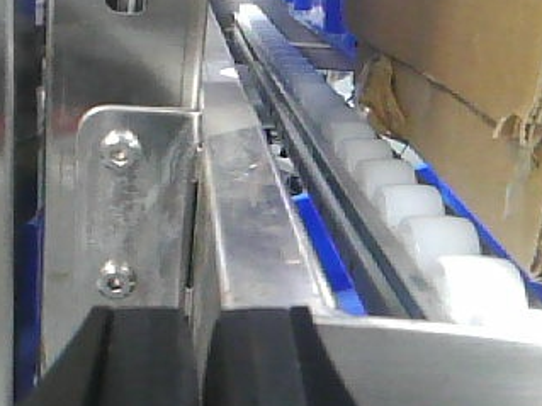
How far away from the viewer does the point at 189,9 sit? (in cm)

Approx. 24.9 cm.

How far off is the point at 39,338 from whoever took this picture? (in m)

Approx. 0.294 m.

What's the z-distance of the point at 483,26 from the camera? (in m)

Approx. 0.316 m.

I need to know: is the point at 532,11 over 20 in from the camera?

No.

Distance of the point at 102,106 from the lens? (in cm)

Approx. 25.7 cm.

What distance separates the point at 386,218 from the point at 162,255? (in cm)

Approx. 11.9 cm.

